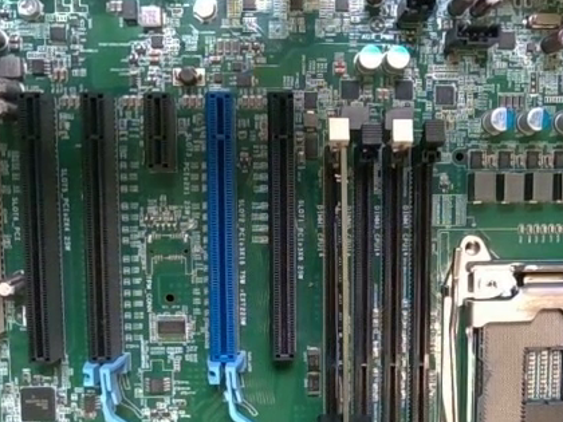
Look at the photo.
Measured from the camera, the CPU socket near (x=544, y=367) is 18.6 cm away.
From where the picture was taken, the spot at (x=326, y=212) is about 18.5 cm away.
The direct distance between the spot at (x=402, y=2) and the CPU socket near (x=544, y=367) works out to 14.0 cm.
